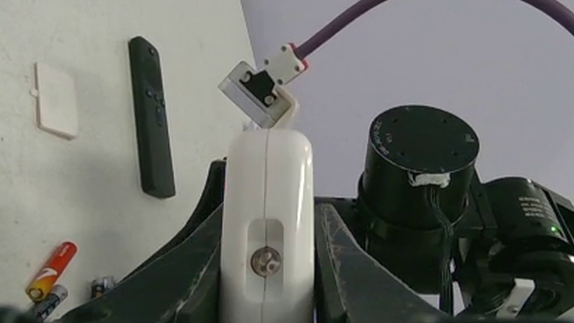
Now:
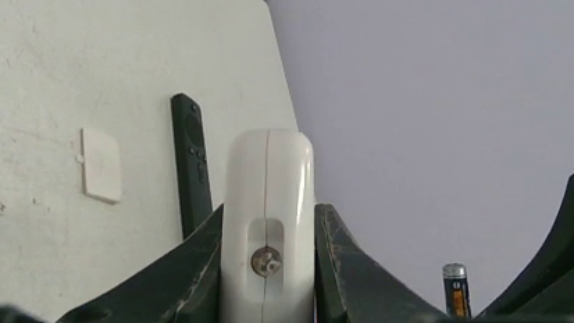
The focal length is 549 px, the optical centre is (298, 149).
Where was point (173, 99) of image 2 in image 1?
[130, 42]
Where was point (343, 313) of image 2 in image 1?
on the gripper
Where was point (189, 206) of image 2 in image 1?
[147, 148]
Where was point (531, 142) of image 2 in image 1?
[486, 98]
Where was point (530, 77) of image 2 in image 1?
[487, 34]
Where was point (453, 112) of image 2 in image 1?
[413, 68]
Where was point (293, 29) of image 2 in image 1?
out of view
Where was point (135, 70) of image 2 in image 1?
[91, 10]
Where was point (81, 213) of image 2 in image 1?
[36, 146]
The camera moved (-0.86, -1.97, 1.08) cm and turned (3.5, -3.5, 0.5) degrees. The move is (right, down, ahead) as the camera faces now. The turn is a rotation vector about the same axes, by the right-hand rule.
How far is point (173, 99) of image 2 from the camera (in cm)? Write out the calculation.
Same point in image 1: (130, 42)
Lens distortion: small
With the camera's turn undone = (130, 42) rotated by (-3.5, 3.5, -0.5) degrees = (167, 79)
Disparity in y = 79 - 99 = -20 px
Pixels from centre = 79 - 149 = -70 px
Depth = (focal length * move down - pixels from centre * move ahead) / disparity = (549 * (-1.97) - (-70) * 1.08) / (-20) = (-1081.53 - (-75.6)) / (-20) = -1005.93 / (-20) = 50.3 cm
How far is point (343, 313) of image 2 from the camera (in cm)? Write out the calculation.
Same point in image 1: it moves with the camera, so can't triangulate
Estimated depth ≈ 7.5 cm
